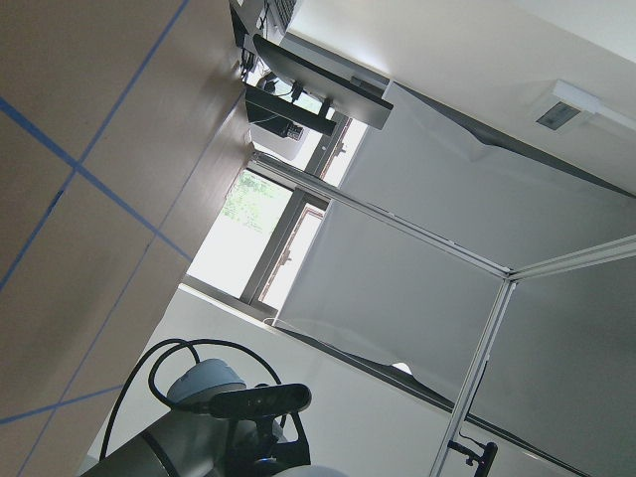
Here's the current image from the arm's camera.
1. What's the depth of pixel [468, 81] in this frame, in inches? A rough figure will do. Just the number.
103
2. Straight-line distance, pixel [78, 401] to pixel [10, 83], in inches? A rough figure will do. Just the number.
32
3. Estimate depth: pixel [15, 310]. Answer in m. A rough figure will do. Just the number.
0.64
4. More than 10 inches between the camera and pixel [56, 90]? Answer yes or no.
yes
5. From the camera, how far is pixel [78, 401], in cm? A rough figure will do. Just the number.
103
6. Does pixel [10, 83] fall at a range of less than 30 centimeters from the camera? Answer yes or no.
no
